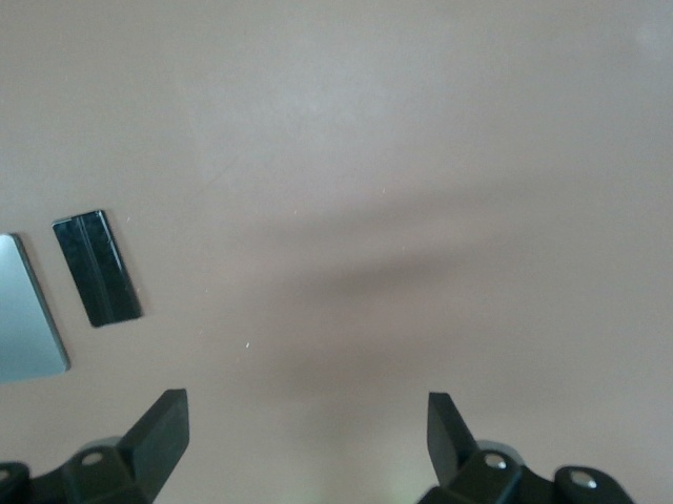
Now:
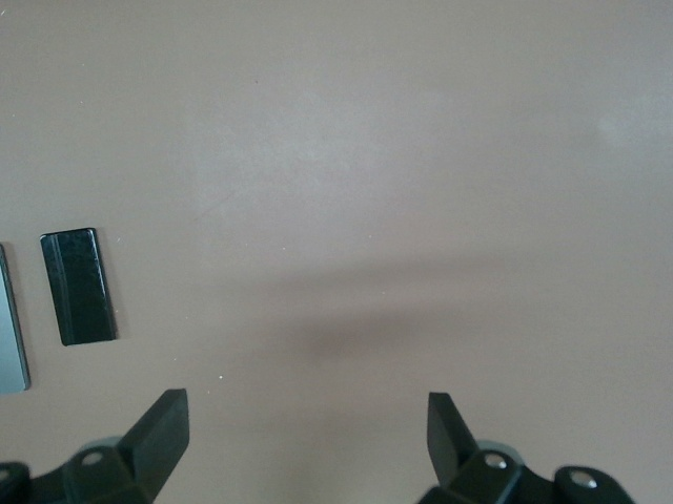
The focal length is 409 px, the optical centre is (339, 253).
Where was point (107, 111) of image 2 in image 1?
[95, 85]
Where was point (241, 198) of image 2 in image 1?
[245, 164]
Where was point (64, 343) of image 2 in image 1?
[93, 325]
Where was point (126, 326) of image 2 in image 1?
[149, 303]
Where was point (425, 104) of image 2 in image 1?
[432, 36]
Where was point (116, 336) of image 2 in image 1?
[140, 314]
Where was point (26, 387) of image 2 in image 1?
[67, 369]
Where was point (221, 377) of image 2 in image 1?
[248, 345]
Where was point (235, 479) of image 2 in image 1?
[273, 439]
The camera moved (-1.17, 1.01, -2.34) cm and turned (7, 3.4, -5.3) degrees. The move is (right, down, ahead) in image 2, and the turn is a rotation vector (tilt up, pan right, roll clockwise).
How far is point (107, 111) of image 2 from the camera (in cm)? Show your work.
In image 1: (95, 85)
Lens distortion: small
With the camera's turn undone = (95, 85) rotated by (-7, -3.4, 5.3) degrees = (87, 114)
Shift in x = 87 − 107 = -20 px
Pixels from centre = 87 − 339 = -252 px
Depth = (focal length × move right − pixels from centre × move ahead) / shift = (409 × (-1.17) − (-252) × (-2.34)) / (-20) = (-478.53 − 589.68) / (-20) = -1068.21 / (-20) = 53.4 cm
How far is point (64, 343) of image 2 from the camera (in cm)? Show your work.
In image 1: (93, 325)
Lens distortion: small
With the camera's turn undone = (93, 325) rotated by (-7, -3.4, 5.3) degrees = (43, 356)
Shift in x = 43 − 64 = -21 px
Pixels from centre = 43 − 339 = -296 px
Depth = (focal length × move right − pixels from centre × move ahead) / shift = (409 × (-1.17) − (-296) × (-2.34)) / (-21) = (-478.53 − 692.64) / (-21) = -1171.17 / (-21) = 55.8 cm
